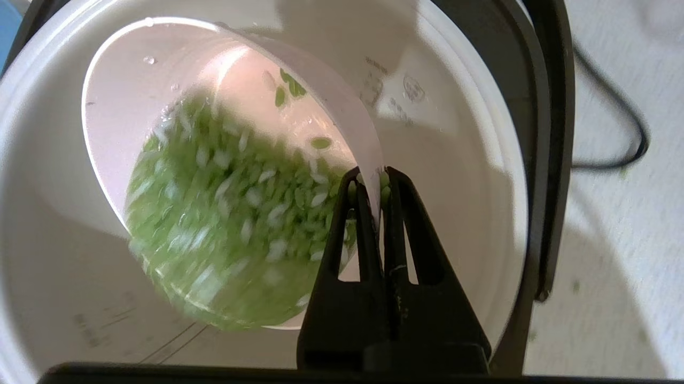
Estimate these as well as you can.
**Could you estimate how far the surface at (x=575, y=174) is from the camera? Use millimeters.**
293 mm

